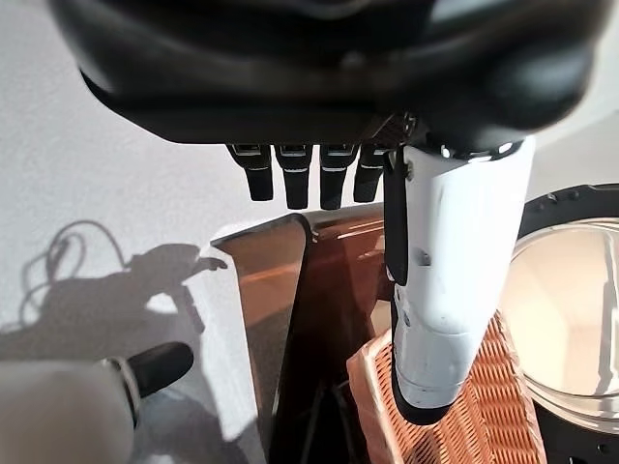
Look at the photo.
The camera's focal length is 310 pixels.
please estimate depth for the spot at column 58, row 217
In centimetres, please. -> Looks like 50 centimetres.
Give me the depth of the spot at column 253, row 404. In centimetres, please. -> It's roughly 57 centimetres from the lens.
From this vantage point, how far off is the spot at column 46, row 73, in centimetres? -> Close to 55 centimetres.
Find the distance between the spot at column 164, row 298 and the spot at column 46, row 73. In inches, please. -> Best guess: 18 inches.
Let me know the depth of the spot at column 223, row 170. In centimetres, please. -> The depth is 68 centimetres.
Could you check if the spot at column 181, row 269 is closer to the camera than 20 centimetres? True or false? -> False.
